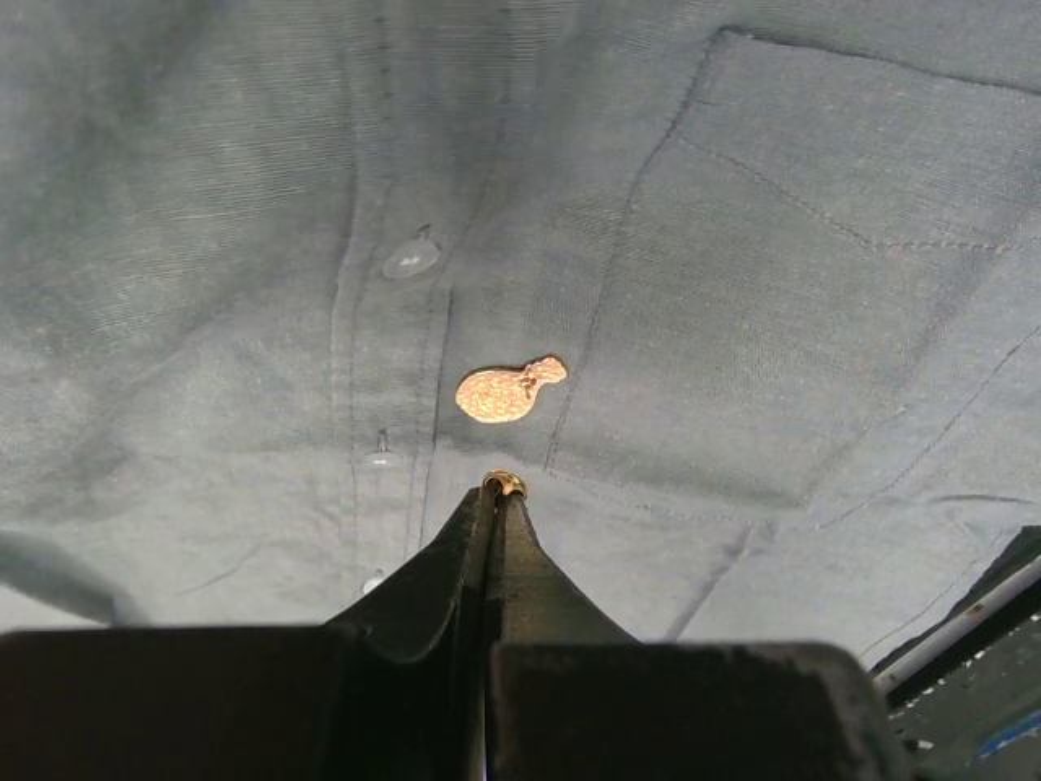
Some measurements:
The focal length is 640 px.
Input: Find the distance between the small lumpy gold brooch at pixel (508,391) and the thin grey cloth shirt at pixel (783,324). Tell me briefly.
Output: Around 76 millimetres.
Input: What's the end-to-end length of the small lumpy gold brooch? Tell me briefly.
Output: Around 32 millimetres, longest side.
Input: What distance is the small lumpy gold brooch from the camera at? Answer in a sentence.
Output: It's 183 millimetres away.
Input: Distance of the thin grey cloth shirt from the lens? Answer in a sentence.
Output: The thin grey cloth shirt sits about 161 millimetres away.
